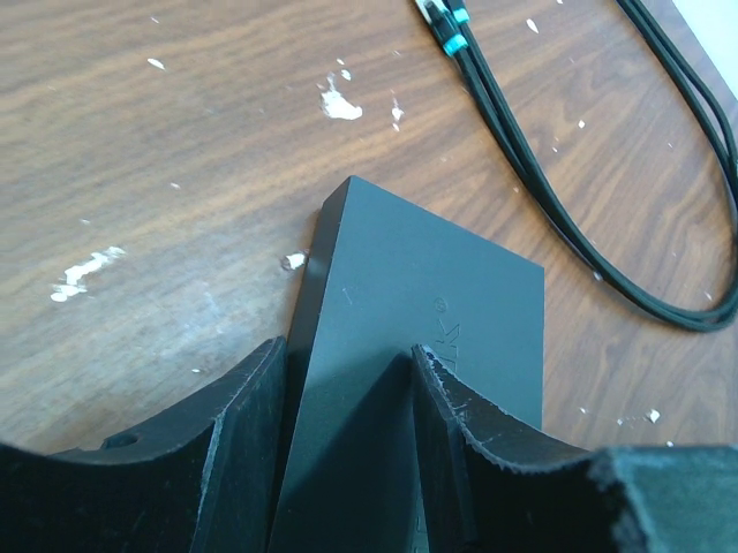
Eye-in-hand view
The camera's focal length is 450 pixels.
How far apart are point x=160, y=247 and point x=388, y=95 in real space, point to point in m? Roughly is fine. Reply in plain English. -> Roughly 0.13 metres.
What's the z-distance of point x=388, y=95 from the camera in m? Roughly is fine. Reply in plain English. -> Approximately 0.22 metres.
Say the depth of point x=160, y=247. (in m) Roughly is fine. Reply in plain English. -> Estimated at 0.15 metres.
